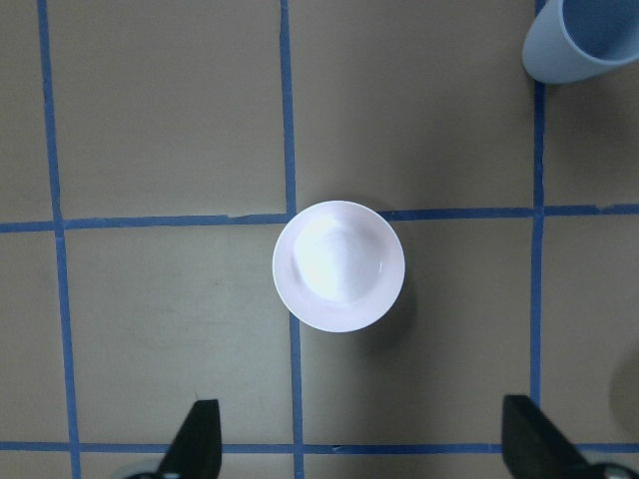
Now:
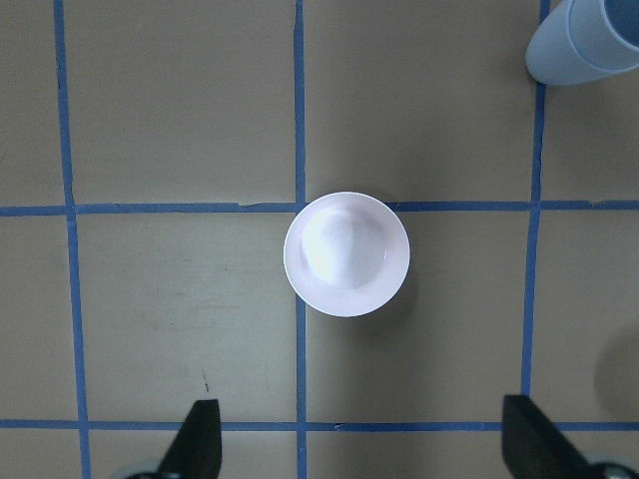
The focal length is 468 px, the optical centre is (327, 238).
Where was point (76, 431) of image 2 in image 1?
[67, 454]
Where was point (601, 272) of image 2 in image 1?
[613, 281]
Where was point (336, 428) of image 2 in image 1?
[336, 451]
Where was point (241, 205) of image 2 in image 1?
[230, 217]
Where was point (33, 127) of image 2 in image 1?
[21, 143]
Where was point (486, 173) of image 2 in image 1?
[486, 178]
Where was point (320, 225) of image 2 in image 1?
[312, 236]
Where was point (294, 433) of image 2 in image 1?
[290, 456]
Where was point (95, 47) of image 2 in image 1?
[81, 60]
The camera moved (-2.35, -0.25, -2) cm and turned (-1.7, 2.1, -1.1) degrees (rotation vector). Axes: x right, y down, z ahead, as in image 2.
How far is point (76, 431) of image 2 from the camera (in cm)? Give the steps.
In image 1: (67, 454)
Lens distortion: small
With the camera's turn undone = (67, 454) rotated by (1.7, -2.1, 1.1) degrees = (44, 437)
Shift in x = 44 − 76 = -32 px
Pixels from centre = 44 − 327 = -283 px
Depth = (focal length × move right − pixels from centre × move ahead) ÷ shift = (468 × (-2.35) − (-283) × (-2)) ÷ (-32) = (-1099.8 − 566) ÷ (-32) = -1665.8 ÷ (-32) = 52.1 cm
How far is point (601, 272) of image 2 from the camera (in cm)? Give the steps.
In image 1: (613, 281)
Lens distortion: small
With the camera's turn undone = (613, 281) rotated by (1.7, -2.1, 1.1) degrees = (589, 271)
Shift in x = 589 − 601 = -12 px
Pixels from centre = 589 − 327 = 262 px
Depth = (focal length × move right − pixels from centre × move ahead) ÷ shift = (468 × (-2.35) − 262 × (-2)) ÷ (-12) = (-1099.8 − (-524)) ÷ (-12) = -575.8 ÷ (-12) = 48.0 cm
